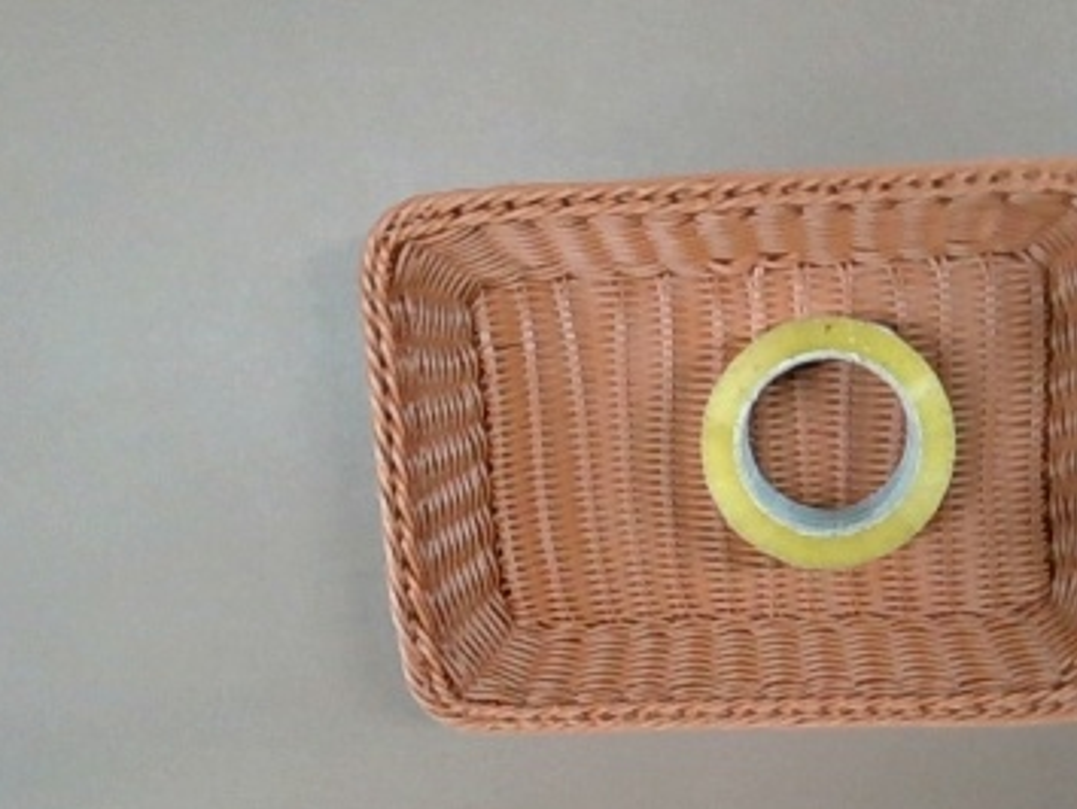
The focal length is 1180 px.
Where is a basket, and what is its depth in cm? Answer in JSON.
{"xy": [558, 329], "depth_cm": 57.4}
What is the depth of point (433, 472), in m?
0.552
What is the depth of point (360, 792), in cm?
62.5
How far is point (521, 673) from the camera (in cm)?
57.1
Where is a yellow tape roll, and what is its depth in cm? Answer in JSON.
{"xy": [807, 536], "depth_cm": 53.8}
